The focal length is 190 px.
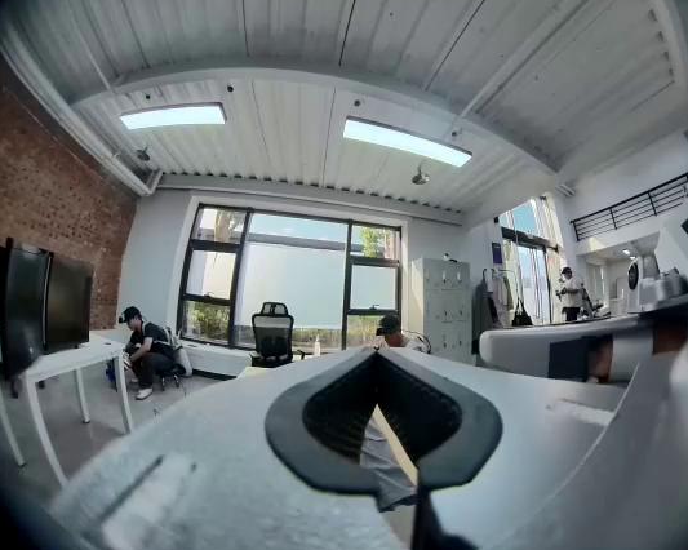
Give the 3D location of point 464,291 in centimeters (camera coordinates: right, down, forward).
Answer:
(171.6, 26.7, 249.1)

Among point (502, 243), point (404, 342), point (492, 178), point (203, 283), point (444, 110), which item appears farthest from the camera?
point (502, 243)

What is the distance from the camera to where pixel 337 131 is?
163.8 cm

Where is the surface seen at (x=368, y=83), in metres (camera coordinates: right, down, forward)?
(0.122, -1.283, 0.940)

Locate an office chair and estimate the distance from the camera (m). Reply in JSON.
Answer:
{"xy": [274, 331], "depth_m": 2.258}

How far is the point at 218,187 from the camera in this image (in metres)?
2.45

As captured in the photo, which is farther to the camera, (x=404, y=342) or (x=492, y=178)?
(x=492, y=178)

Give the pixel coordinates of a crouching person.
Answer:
(150, 347)

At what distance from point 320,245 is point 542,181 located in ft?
10.52

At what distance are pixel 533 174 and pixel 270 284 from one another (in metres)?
3.88

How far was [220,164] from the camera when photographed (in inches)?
86.92

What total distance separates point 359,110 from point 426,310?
2356 millimetres

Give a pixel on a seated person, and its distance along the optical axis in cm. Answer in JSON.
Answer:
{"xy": [389, 331], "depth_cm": 161.1}

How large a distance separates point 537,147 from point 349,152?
2.18 meters

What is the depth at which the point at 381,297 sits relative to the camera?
10.103 feet

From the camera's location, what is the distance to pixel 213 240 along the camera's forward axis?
109.27 inches

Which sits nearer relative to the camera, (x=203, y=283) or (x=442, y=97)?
(x=442, y=97)

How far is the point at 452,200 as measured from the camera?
105.31 inches

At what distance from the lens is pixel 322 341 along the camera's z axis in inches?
114.25

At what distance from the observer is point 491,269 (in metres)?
2.86
